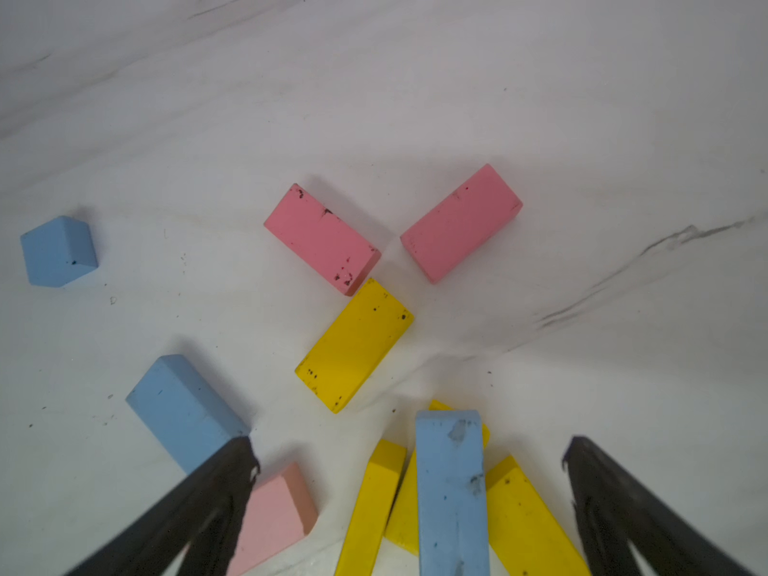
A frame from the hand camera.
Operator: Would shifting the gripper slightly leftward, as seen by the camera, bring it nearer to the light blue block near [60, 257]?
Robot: Yes
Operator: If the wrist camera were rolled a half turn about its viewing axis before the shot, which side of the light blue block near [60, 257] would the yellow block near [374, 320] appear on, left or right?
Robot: Left
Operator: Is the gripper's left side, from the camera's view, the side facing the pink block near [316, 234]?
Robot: Yes
